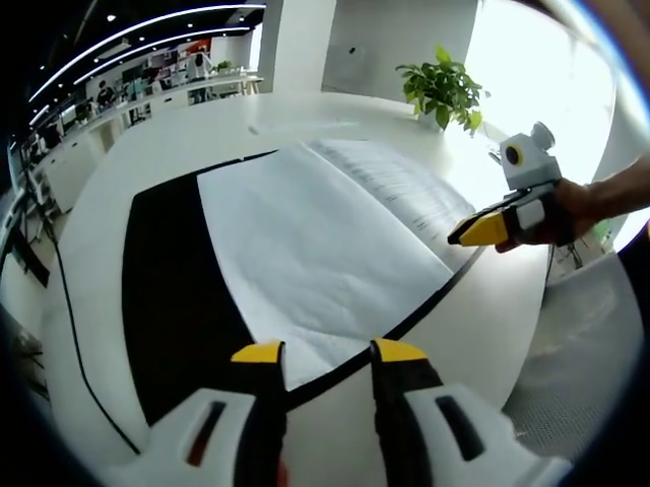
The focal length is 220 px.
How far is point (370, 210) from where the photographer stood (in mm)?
236

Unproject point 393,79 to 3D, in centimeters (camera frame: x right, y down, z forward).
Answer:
(85.9, -215.4, 210.3)

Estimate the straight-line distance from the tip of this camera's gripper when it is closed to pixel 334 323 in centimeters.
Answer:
3.4

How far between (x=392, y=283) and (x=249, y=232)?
141 mm

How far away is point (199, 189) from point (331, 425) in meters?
0.289

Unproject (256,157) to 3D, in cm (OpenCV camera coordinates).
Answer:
(-11.4, -13.7, 30.9)

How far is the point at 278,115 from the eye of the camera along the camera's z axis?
50.4 cm

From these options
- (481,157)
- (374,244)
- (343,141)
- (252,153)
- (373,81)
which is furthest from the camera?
(373,81)

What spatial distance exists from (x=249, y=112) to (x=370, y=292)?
2.036 feet

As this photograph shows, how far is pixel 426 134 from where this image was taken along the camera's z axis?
610mm

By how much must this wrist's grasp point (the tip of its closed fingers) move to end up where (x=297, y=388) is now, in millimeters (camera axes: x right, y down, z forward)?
(-24, 36, 0)

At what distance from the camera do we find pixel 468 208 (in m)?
0.276

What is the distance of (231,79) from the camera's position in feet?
5.628

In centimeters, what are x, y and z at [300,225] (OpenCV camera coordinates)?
(-2.8, -1.8, 21.1)

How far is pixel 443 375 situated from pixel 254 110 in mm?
734

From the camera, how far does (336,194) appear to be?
0.249 meters

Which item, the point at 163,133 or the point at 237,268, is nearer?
the point at 237,268

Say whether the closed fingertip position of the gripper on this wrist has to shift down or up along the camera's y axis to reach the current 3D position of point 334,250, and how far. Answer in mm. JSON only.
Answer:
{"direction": "up", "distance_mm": 53}

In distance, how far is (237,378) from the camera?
0.224ft

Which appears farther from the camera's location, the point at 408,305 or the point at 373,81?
the point at 373,81

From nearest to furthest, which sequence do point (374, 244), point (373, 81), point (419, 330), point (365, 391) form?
1. point (365, 391)
2. point (419, 330)
3. point (374, 244)
4. point (373, 81)

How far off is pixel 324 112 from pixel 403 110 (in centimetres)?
64.3

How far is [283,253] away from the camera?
0.186 meters

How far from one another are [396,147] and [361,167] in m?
0.204

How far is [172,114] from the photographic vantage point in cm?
55.9

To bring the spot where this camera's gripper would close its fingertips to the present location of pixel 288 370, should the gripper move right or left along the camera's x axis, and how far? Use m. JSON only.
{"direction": "left", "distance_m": 0.029}

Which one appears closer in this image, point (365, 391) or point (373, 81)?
point (365, 391)
